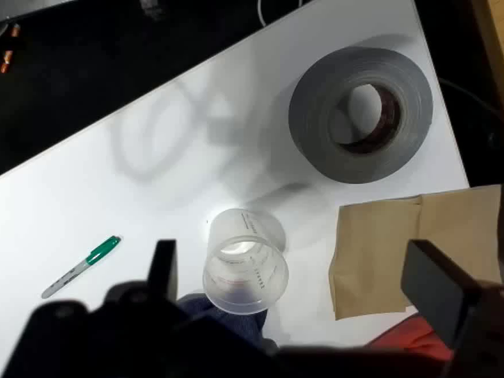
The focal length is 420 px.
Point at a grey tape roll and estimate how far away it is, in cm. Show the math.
Pixel: (313, 123)
Edges: (313, 64), (409, 160)
Size in pixels = sqrt((409 - 313)**2 + (160 - 64)**2) = 136 px
Real size ~ 16.7 cm
Depth = focal length * real size / size in pixels = 420 * 16.7 / 136 = 51.6 cm
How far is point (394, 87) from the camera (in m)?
0.48
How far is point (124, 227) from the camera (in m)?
0.55
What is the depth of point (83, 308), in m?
0.11
